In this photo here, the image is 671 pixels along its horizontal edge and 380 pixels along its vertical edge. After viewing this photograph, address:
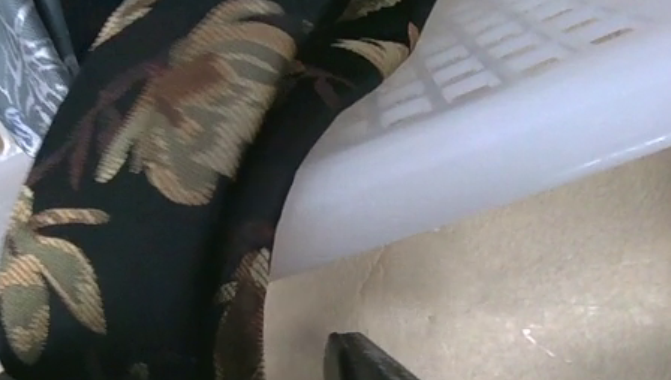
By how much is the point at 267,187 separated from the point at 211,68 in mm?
21

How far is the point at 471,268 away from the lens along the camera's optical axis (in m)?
0.199

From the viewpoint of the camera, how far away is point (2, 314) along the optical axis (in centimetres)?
9.1

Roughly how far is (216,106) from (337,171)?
2.1 cm

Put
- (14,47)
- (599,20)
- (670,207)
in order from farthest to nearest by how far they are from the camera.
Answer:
(670,207), (14,47), (599,20)

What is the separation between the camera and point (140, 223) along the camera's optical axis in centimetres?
9.1

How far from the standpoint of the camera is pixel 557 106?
92 millimetres

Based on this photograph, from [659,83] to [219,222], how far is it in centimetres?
6.1

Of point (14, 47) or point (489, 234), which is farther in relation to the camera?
point (489, 234)

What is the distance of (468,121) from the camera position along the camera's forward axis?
9.4 cm

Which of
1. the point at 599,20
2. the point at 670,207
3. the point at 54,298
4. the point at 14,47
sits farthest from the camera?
the point at 670,207

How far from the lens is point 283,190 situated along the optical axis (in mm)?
93

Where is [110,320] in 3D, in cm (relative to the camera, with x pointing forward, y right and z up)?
(9.0, -3.3, -1.9)

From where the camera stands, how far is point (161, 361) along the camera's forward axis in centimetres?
9.1

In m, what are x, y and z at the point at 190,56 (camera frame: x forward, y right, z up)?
(0.100, -0.023, 0.021)

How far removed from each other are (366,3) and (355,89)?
0.122ft

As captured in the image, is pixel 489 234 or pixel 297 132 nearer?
pixel 297 132

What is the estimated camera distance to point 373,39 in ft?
0.444

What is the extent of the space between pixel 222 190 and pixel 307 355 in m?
0.128

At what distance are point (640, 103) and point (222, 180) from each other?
0.057m

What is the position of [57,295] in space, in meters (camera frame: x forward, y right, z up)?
(0.090, -0.041, -0.016)

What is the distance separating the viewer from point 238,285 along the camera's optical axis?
0.093 meters

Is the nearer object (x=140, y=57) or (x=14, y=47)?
(x=140, y=57)
